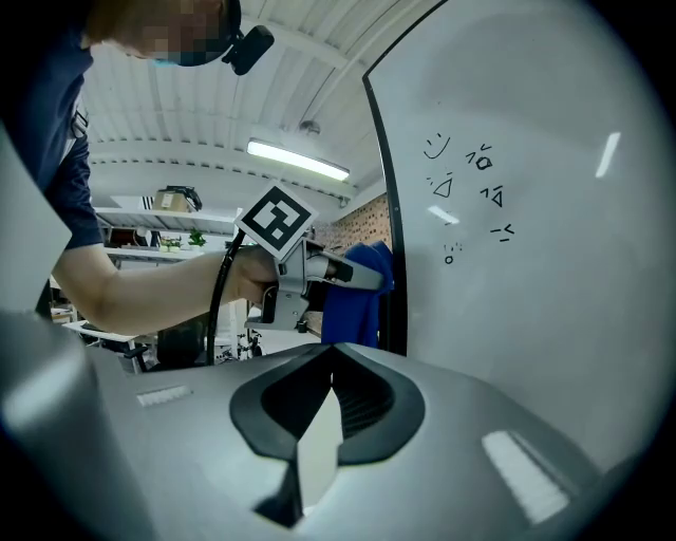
Q1. Is point (379,185) nearer to the camera than point (416,182), or the other way round?
A1. point (416,182)

Q2. distance camera point (367,183)
A2. 2.48 m

Q3. How far is point (267,347) from me, looking through this camera?
A3. 2.65 m

